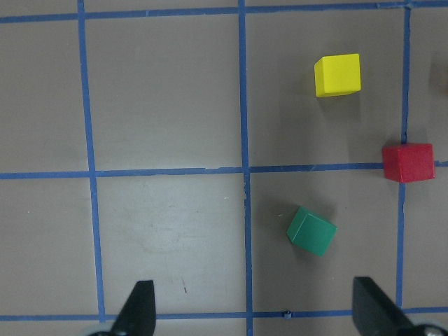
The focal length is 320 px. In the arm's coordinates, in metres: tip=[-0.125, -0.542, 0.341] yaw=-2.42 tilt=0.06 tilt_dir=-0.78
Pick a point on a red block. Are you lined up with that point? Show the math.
Red block: at (408, 162)
Where the gripper would land: (236, 194)
Error right in the picture ≈ 0.237 m
Error up in the picture ≈ 0.045 m
Picture right, in the arm's axes = (cos(yaw), sin(yaw)) = (cos(-2.42), sin(-2.42)) = (-0.751, -0.661)
Picture up, in the arm's axes = (-sin(yaw), cos(yaw)) = (0.661, -0.751)
Move = error right × picture right + error up × picture up = 0.237 × (-0.751, -0.661) + 0.045 × (0.661, -0.751) = (-0.148, -0.190) m
Target = tip + move = (-0.125, -0.542) + (-0.148, -0.190) = (-0.273, -0.732) m
Length of the move = √((-0.148)² + (-0.190)²) = 0.241 m
Lined up (within 0.02 m)? 0.241 ≥ 0.02, so no
